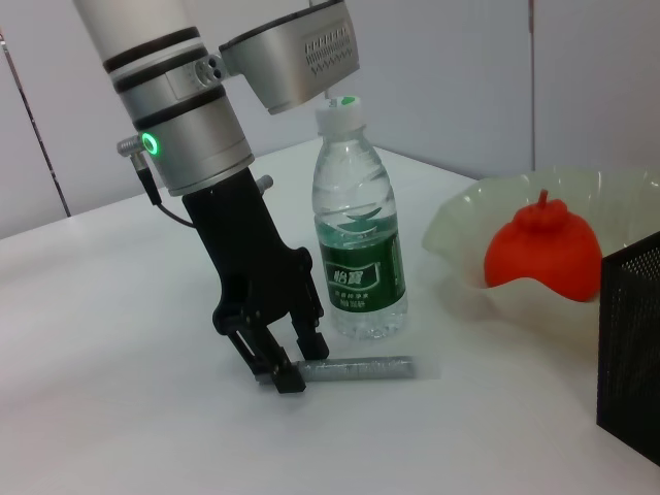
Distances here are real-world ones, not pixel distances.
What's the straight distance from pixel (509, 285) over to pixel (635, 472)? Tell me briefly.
~12.8 centimetres
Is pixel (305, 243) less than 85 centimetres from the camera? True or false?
True.
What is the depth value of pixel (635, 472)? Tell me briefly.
Looks like 33.0 centimetres.
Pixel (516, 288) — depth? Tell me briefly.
40.6 centimetres from the camera.
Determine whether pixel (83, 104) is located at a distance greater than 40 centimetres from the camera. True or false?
True.
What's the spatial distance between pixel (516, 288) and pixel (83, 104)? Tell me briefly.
Straight line: 63.3 centimetres.
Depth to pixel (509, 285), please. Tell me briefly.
Around 40.6 centimetres.
